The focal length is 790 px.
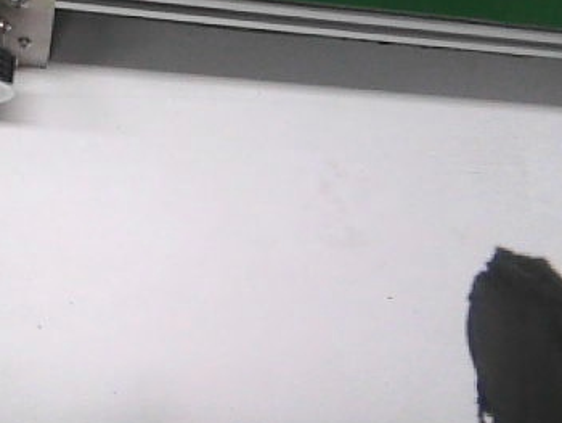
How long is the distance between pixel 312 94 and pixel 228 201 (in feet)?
0.207

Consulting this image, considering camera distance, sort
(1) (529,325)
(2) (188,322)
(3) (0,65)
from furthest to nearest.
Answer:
(2) (188,322) → (3) (0,65) → (1) (529,325)

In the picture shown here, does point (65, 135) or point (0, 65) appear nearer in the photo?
point (0, 65)

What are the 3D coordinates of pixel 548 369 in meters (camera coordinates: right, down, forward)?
(0.030, 0.018, 0.096)

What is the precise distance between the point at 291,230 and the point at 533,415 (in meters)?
0.229

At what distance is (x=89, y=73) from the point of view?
1.036ft

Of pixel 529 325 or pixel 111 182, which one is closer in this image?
pixel 529 325

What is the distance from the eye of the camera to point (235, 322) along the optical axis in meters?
0.311

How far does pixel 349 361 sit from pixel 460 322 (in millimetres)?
52

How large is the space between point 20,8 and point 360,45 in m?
0.159

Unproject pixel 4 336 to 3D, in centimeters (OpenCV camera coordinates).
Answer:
(-10.0, 4.5, 28.5)

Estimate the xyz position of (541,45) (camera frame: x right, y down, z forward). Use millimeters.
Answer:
(101, -64, 310)

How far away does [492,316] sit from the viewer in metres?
0.109

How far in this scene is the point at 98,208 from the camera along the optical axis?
1.002ft

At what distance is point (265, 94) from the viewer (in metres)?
0.337

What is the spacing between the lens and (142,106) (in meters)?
0.319

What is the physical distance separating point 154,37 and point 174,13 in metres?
0.059

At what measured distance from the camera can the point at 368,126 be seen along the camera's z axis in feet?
1.142

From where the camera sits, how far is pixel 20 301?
0.949ft

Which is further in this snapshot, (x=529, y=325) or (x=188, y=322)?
(x=188, y=322)

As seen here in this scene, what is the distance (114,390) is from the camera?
0.292 m

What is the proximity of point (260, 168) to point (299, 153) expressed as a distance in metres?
0.019

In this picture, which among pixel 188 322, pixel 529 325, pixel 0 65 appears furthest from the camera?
pixel 188 322
